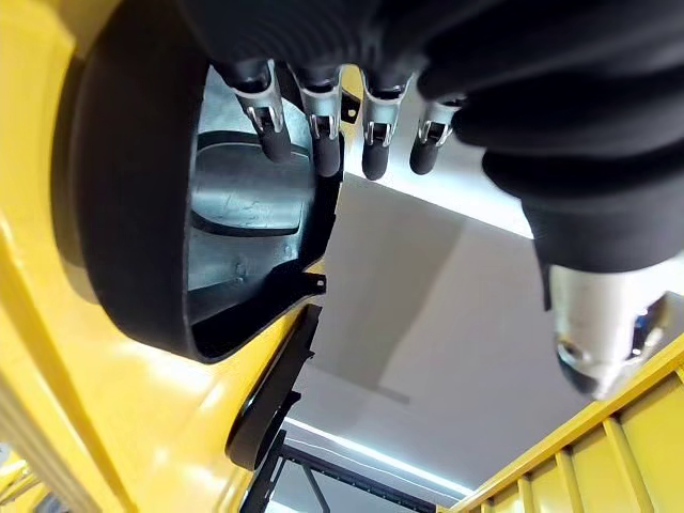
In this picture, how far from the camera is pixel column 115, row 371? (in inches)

6.8 in.

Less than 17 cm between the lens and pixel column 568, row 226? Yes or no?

Yes.

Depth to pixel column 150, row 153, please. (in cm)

10.5 cm.

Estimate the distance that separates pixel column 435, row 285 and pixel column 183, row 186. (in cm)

90.3 cm.

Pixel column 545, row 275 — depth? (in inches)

3.3 in.

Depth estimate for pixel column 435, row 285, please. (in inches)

37.7 in.

